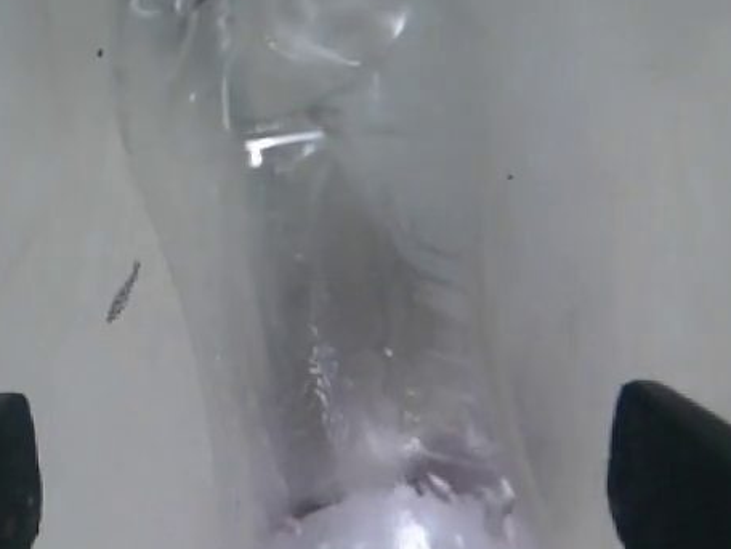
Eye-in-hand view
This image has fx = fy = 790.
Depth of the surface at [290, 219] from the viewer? about 0.171 m
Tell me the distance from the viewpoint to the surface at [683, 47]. about 0.187 m
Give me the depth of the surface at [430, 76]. about 0.174 m
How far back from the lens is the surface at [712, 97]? about 0.192 m
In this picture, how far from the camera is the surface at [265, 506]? about 0.181 m
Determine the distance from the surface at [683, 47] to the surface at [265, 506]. about 0.143 m
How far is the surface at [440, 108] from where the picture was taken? about 0.176 m
